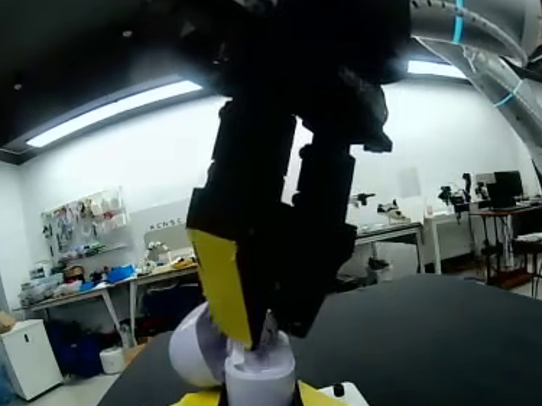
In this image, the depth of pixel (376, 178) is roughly 11 ft.
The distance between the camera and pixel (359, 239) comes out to 8 ft.
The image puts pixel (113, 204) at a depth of 10 ft.
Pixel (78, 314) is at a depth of 9 ft.
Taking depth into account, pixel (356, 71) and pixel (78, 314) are 11 ft apart.
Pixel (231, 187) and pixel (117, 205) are 11 ft apart.
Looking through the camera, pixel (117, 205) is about 10 ft away.
